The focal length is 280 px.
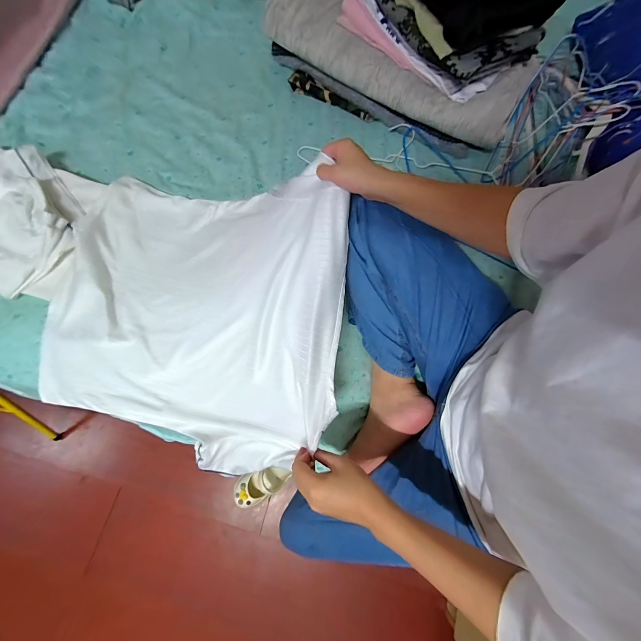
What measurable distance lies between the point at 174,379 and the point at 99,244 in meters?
0.317

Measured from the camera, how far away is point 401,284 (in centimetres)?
45.0

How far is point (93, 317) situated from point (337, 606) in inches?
55.80

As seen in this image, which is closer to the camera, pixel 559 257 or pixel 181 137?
pixel 559 257

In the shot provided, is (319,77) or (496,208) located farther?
(319,77)

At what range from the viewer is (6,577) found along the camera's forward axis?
107.3cm

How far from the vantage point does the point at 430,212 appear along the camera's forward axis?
1.297 ft

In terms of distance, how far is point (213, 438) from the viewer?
1.606 ft

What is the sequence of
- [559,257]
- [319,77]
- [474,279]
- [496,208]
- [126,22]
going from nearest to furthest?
[559,257] < [496,208] < [474,279] < [319,77] < [126,22]

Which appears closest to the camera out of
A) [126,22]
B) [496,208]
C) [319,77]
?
[496,208]

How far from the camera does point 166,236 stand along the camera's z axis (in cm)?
58.1

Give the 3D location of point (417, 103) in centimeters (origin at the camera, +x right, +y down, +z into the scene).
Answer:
(19.9, -44.5, 56.9)

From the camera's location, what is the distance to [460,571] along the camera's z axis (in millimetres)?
289

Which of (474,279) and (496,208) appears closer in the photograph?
(496,208)

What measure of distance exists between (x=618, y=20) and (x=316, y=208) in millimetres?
811

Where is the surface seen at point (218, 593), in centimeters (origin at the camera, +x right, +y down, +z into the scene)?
(-37.6, 100.8, 102.5)

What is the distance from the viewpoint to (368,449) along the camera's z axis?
48.9cm

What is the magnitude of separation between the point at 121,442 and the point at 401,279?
50.46 inches

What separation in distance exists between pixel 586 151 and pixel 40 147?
1189 millimetres

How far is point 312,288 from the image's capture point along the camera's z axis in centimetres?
44.7

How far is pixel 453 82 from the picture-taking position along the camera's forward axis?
0.537m

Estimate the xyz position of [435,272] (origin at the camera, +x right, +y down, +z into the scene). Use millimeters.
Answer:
(180, -75, 434)

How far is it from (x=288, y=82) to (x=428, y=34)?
33.4cm
